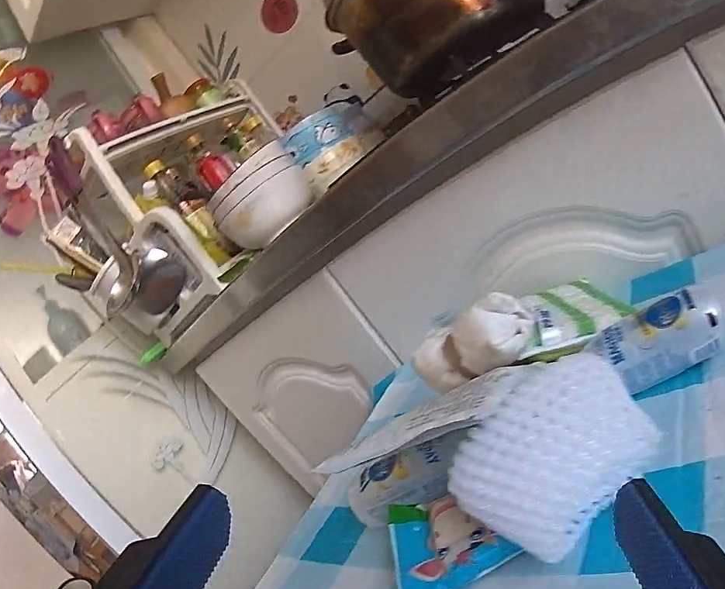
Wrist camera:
Tell me which of point (343, 364) and point (163, 84) is more distant from the lens. point (163, 84)
Along the viewing direction, how far away is point (232, 129)? A rough figure will do. 853 millimetres
Is point (226, 173) located more distant from the camera compared to point (608, 273)? yes
What's the as-the-crow-flies distance from point (79, 228) to point (343, 364)? A rough figure will do. 465 millimetres
depth of point (201, 497)
A rough figure will do. 99 millimetres
